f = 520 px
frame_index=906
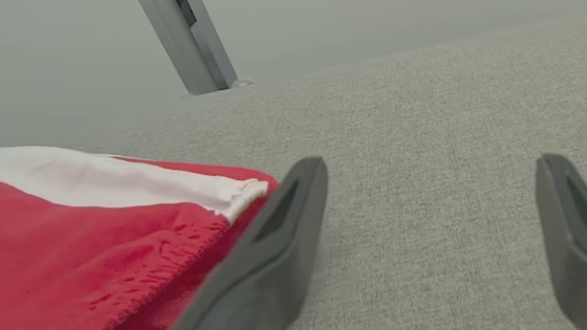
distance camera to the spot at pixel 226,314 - 3.0 inches
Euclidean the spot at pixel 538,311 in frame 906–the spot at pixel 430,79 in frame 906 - 7.2 inches
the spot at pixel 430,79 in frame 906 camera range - 12.5 inches
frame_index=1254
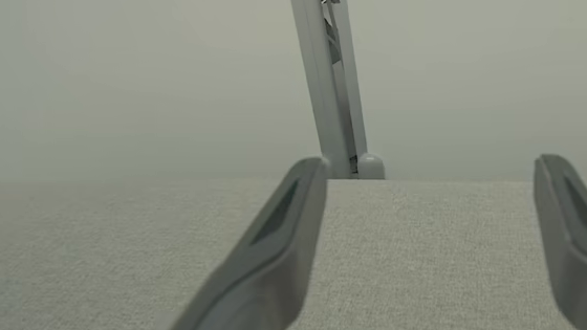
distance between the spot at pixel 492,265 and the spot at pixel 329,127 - 17.8 inches
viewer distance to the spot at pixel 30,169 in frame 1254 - 39.3 inches
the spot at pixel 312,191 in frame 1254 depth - 3.8 inches
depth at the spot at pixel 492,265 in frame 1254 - 12.8 inches
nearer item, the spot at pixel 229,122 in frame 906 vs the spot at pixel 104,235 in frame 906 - The spot at pixel 104,235 in frame 906
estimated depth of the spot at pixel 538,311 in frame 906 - 6.6 inches
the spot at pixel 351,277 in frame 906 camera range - 8.1 inches
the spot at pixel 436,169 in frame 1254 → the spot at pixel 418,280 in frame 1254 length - 16.8 inches
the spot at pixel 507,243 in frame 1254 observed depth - 13.5 inches
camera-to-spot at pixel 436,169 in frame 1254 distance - 28.8 inches
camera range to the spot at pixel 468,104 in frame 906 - 11.0 inches
